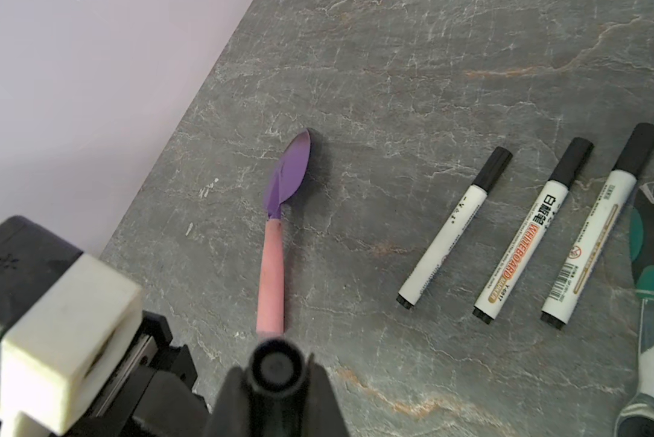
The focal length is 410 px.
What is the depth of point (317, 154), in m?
0.442
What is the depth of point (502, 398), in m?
0.260
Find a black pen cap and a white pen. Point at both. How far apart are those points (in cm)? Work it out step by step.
Black pen cap: at (573, 160), depth ≈ 28.2 cm
White pen: at (472, 200), depth ≈ 31.0 cm
Gap across the image ≈ 6.3 cm
Depth gap = 31.0 - 28.2 = 2.8 cm
Total distance = √(gap across the image² + depth gap²) = √(6.3² + 2.8²) = 6.9 cm
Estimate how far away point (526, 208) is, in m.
0.295
